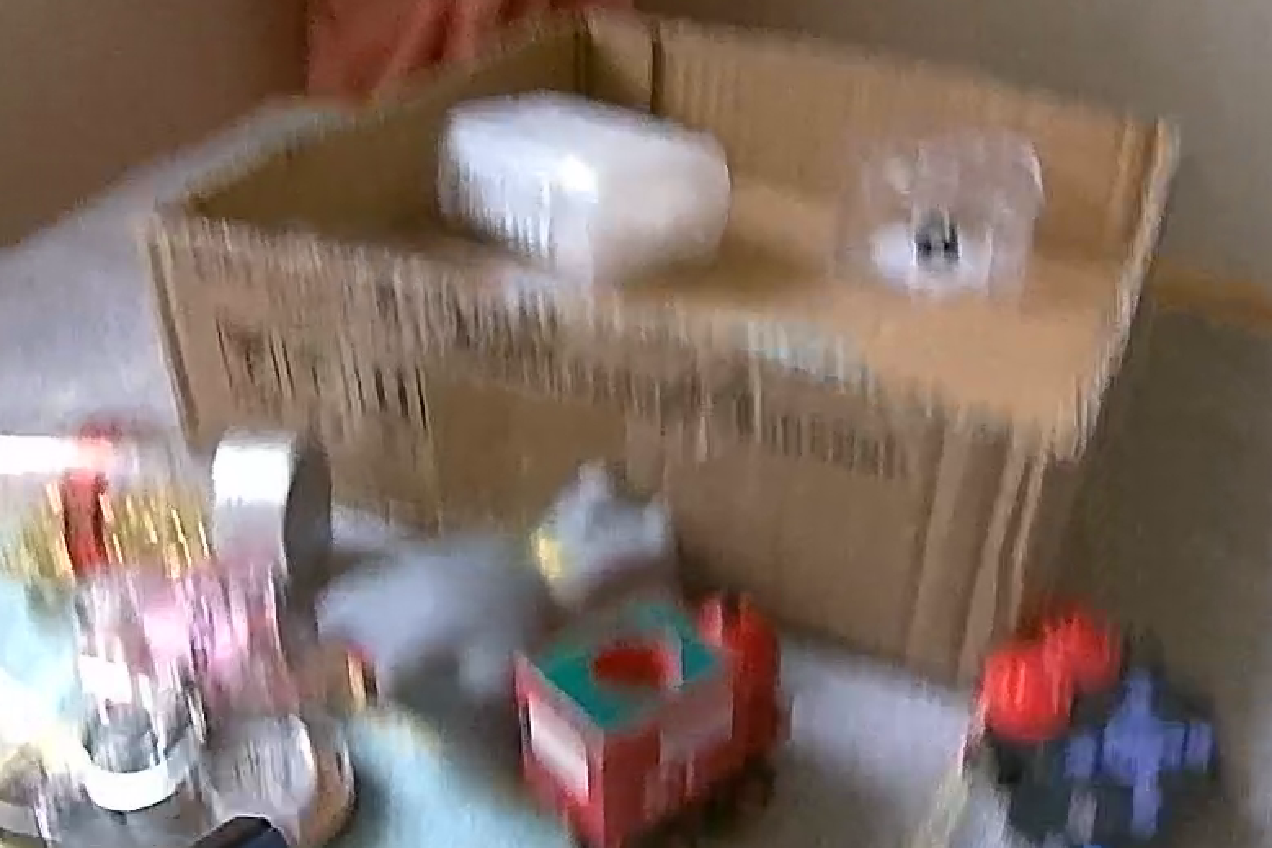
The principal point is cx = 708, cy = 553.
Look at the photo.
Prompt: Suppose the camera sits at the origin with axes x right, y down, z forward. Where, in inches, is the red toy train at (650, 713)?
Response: (-0.3, 1.1, 8.6)

